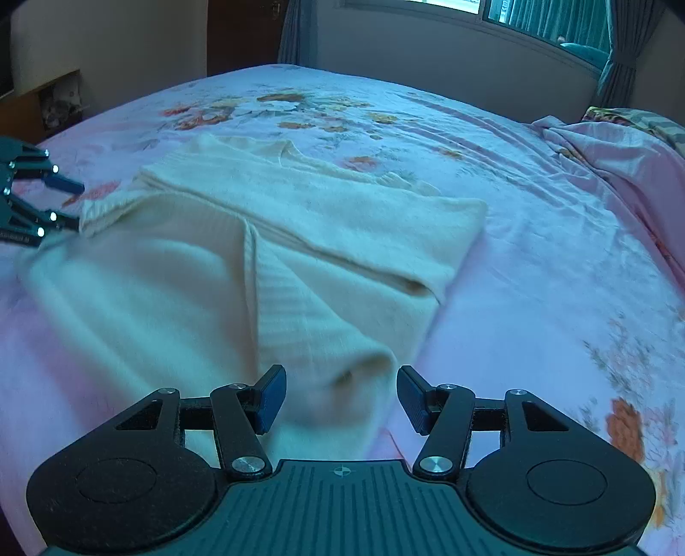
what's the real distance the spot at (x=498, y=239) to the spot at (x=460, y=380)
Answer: 18.5 cm
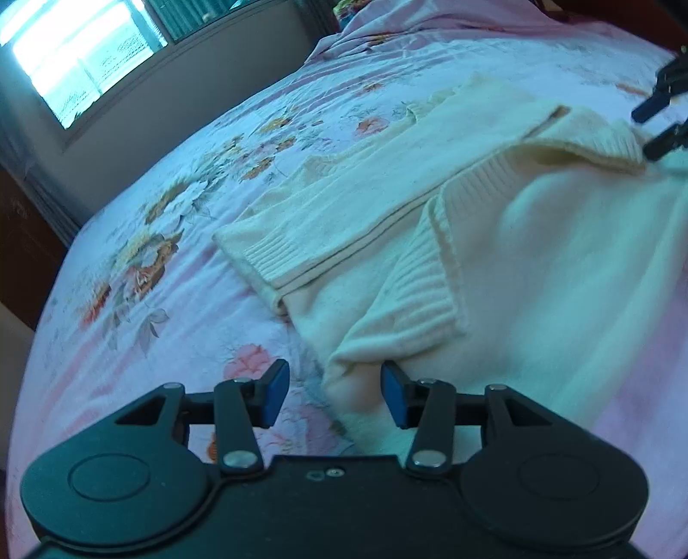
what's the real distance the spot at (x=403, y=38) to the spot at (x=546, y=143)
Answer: 70.4 cm
